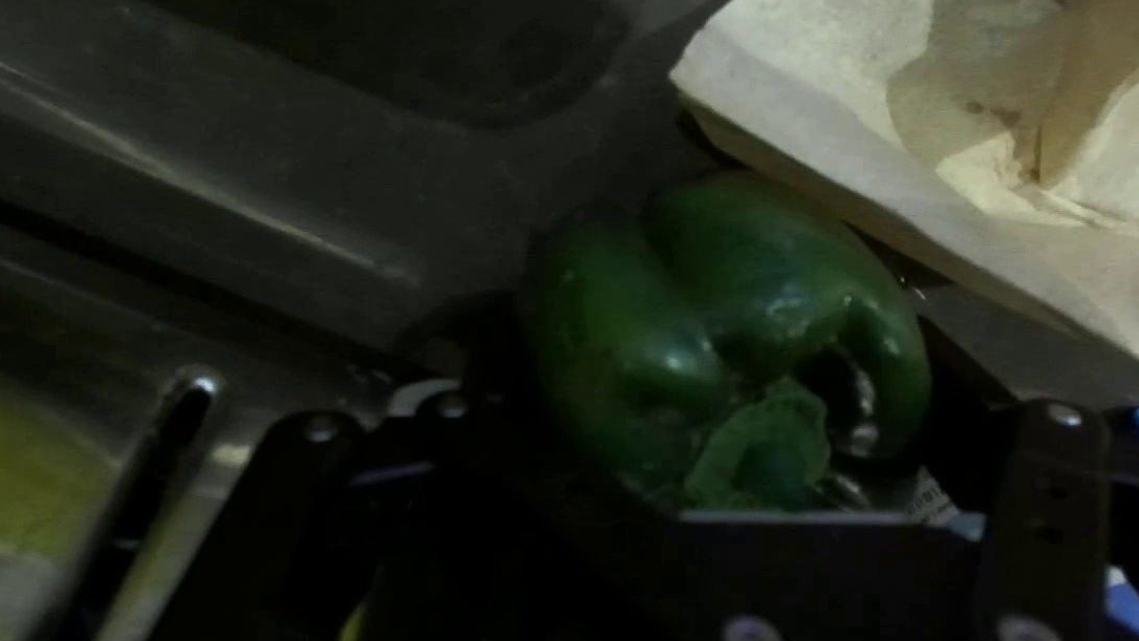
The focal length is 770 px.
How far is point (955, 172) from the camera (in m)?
0.188
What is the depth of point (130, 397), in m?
0.145
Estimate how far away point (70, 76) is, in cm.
17.3
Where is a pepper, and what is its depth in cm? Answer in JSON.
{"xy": [722, 330], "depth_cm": 12.4}
